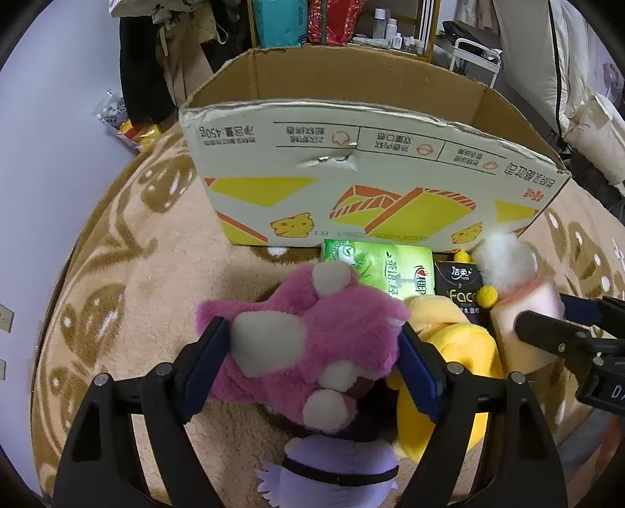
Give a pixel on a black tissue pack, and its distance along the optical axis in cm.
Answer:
(461,285), 14.6 cm

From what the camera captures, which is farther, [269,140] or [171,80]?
[171,80]

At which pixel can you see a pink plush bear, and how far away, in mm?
(308, 344), 92 mm

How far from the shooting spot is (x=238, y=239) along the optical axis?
0.170 metres

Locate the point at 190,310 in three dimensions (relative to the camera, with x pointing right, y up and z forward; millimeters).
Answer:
(-87, -40, 159)

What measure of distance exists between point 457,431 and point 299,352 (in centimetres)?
6.7

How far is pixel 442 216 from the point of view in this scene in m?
0.135

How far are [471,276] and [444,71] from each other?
0.192m

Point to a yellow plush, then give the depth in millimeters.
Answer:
[449, 351], 95 millimeters

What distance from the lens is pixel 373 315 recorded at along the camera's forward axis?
89mm

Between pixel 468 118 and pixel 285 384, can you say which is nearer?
pixel 285 384

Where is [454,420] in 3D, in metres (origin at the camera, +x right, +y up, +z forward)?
(0.041, -0.047, 0.046)

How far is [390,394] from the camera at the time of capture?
0.375ft

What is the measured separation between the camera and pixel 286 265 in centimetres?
17.6

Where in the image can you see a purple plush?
(335, 469)

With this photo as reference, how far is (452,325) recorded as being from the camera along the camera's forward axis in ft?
0.347

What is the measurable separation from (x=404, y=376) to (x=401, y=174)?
0.306 feet

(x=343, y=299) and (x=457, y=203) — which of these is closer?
(x=343, y=299)

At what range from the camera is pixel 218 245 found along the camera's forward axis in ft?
0.597

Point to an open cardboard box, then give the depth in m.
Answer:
(351, 164), 0.106 m

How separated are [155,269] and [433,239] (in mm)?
223

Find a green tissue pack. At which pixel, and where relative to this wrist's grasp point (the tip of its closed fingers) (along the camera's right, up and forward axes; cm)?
(383, 269), offset (4.5, 2.6, 0.9)

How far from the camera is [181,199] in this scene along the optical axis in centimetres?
22.0
